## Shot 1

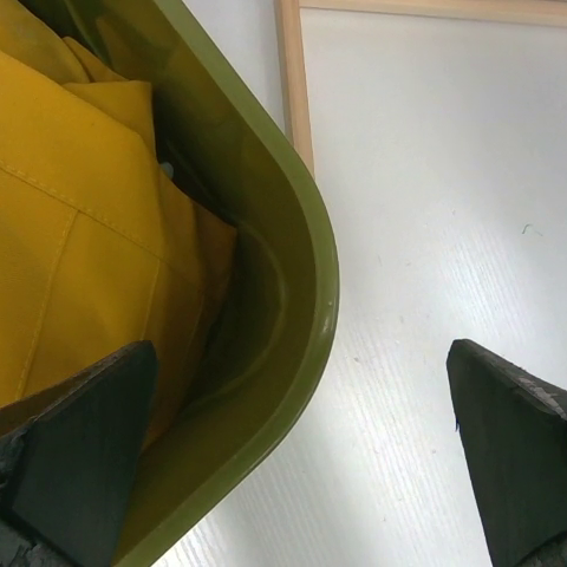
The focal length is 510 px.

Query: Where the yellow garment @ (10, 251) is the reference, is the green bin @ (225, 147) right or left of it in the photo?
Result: Right.
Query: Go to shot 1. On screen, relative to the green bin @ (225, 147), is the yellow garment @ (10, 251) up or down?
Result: Down.
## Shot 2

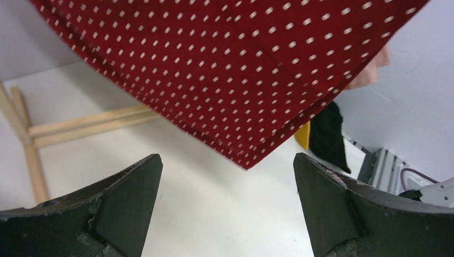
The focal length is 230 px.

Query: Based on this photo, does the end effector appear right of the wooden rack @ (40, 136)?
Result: Yes.
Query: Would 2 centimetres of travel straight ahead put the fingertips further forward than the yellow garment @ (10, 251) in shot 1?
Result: No.
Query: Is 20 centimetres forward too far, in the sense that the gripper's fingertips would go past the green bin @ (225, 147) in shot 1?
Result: Yes.
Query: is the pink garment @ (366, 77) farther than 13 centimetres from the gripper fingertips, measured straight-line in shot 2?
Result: Yes.
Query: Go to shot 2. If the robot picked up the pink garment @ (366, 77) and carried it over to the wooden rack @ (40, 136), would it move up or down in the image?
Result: Down.
